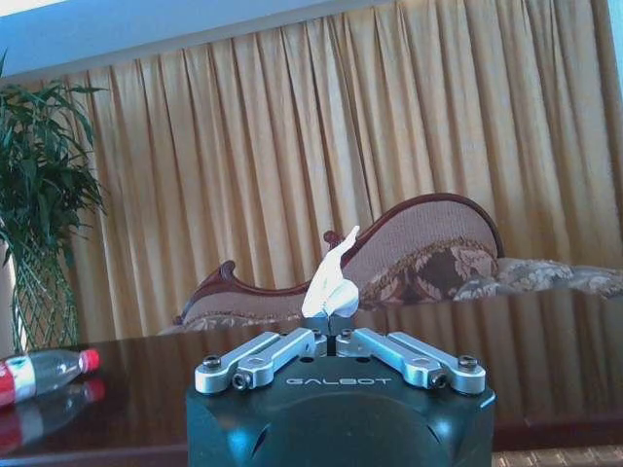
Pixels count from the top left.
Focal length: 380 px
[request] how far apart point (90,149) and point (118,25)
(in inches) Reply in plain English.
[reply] Measured point to point, point (90,149) and point (118,25) are 34.6 in apart.
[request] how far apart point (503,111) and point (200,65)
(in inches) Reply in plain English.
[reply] Measured point to point, point (503,111) and point (200,65) are 79.0 in apart.
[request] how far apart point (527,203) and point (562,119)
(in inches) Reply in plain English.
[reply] Measured point to point, point (527,203) and point (562,119) are 22.2 in apart.
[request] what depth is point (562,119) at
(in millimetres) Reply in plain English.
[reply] Measured from the camera, point (562,119) is 2340 mm away.
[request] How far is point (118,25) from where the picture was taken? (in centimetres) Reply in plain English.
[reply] The camera is separated from point (118,25) by 212.0 cm.
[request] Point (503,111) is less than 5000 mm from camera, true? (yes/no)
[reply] yes
